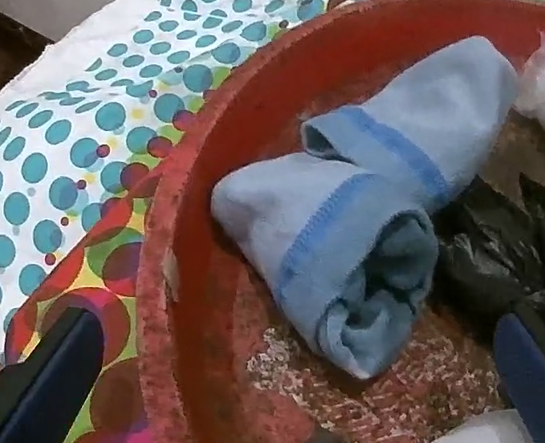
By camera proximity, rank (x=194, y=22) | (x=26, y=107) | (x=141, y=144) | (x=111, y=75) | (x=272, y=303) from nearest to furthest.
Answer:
(x=272, y=303), (x=141, y=144), (x=26, y=107), (x=111, y=75), (x=194, y=22)

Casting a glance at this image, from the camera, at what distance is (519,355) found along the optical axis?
0.095 meters

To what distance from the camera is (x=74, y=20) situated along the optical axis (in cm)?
99.3

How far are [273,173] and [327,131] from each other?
0.034 m

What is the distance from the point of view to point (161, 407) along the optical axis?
0.114 metres

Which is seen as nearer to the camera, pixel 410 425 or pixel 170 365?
pixel 170 365

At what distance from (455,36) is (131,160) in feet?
0.778

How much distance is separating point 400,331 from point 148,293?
7.4 centimetres

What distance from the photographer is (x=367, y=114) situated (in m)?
0.182

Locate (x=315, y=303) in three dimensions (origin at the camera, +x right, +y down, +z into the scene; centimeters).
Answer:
(1.2, 2.3, 13.5)

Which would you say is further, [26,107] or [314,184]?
[26,107]

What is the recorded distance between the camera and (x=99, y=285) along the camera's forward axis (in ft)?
0.580

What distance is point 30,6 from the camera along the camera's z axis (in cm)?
109.2

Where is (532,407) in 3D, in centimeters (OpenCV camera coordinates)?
(5.2, 3.9, 8.6)

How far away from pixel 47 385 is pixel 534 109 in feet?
0.739

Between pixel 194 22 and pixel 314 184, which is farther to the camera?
pixel 194 22

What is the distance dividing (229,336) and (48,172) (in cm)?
25.1

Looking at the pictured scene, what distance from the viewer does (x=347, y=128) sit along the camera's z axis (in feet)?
0.591

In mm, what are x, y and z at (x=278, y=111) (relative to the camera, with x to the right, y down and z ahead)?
(2, -47, 210)

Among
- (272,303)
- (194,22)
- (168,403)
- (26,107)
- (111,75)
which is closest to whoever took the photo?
(168,403)

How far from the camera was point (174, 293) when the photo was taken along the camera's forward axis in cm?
13.7

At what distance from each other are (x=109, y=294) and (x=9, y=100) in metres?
0.358

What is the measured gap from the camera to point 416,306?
0.490 feet
